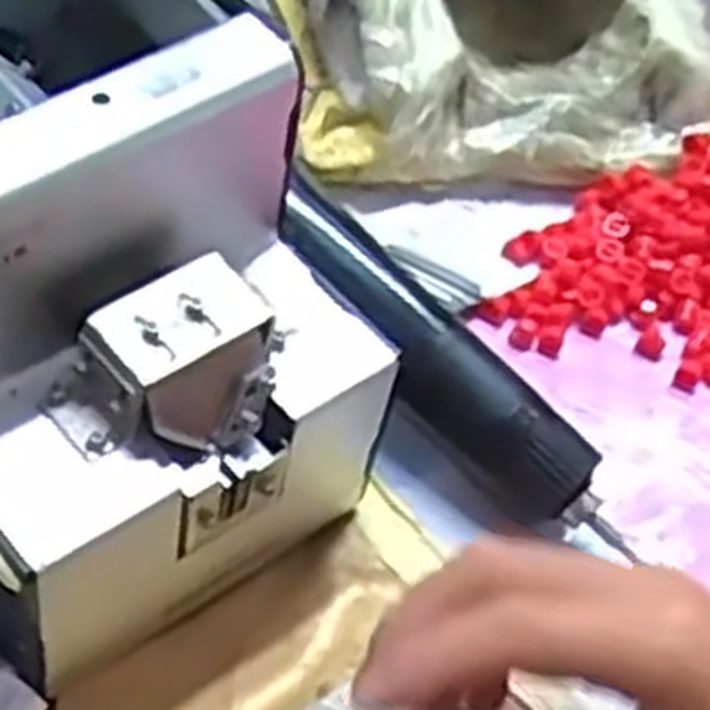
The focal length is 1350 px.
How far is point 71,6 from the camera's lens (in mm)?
422

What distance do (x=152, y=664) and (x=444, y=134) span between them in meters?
0.24

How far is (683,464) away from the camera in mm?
473

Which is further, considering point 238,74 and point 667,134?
point 667,134

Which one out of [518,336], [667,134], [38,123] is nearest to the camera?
[38,123]

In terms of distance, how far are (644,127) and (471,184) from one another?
0.07 metres

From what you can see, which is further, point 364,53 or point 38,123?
point 364,53

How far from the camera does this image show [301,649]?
403mm

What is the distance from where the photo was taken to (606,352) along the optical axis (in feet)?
1.65

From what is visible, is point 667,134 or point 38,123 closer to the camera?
point 38,123

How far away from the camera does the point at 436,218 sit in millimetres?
533

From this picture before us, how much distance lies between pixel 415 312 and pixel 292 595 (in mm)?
104

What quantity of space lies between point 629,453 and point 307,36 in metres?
0.21

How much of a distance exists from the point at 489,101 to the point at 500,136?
0.01 metres

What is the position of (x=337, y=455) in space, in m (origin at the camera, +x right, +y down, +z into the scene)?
(-0.005, 0.029, 0.397)

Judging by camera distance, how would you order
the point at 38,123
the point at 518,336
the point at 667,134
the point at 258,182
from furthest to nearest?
1. the point at 667,134
2. the point at 518,336
3. the point at 258,182
4. the point at 38,123

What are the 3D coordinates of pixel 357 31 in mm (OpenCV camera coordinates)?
(0, -123, 534)

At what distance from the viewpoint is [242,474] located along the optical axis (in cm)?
36.8

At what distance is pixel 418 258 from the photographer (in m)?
0.51

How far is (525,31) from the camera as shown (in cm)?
57.5

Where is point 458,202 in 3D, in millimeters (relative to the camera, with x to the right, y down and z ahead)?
(39, -58, 538)

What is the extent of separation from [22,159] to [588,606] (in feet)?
0.56

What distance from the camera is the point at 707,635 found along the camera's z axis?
30.7cm
